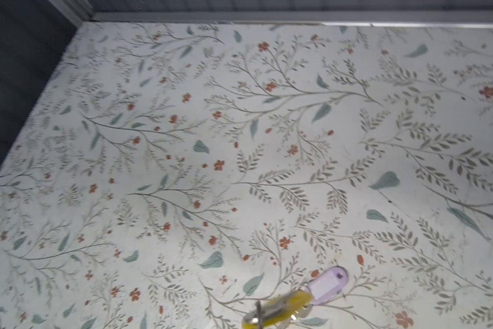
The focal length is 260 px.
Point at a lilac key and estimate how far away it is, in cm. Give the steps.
Pixel: (332, 280)
Opposite edges: (312, 294), (347, 272)
Span in the image = sqrt((347 - 312)^2 + (294 - 272)^2) = 41 px
Physical span: about 4.4 cm
Depth = focal length * physical span / span in the image = 260 * 4.4 / 41 = 27.9 cm
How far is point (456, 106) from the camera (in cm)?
29.6
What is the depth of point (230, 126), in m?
0.39
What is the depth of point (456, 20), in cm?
32.7
